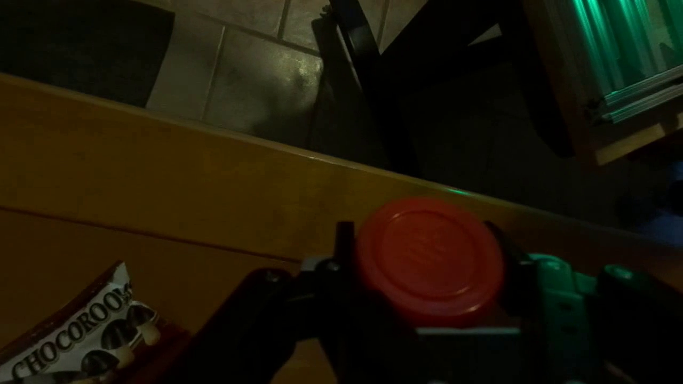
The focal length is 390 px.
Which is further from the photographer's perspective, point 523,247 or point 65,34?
point 65,34

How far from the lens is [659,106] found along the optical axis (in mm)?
503

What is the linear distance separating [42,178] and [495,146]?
126.3 cm

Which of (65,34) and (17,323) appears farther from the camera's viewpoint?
(65,34)

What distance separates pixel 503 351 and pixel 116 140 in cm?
27.4

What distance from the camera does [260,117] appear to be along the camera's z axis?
1118 millimetres

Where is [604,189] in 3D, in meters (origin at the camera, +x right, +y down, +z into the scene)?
(0.936, -0.020, 1.410)

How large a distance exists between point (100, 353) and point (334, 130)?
3.213ft

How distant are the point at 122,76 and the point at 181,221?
37.21 inches

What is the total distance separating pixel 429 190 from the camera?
331 mm

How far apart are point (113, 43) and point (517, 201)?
1.292 meters

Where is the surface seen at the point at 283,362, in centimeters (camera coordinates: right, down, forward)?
(-1.8, 5.0, 11.7)

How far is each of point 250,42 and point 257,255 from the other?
1008 millimetres

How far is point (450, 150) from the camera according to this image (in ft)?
4.103

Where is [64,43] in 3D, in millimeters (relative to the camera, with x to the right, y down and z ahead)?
(-719, -389, 1008)

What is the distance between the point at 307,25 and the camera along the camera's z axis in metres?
1.198

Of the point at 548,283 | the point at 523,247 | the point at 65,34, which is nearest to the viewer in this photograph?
the point at 548,283

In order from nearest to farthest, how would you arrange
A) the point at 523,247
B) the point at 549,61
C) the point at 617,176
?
the point at 523,247, the point at 549,61, the point at 617,176

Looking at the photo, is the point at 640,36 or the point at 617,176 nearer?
the point at 640,36

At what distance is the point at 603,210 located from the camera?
55.23 inches

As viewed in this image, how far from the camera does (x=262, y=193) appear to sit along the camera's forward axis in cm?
29.5

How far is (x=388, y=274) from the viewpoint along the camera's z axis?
0.406ft

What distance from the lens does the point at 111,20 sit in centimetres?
104.5
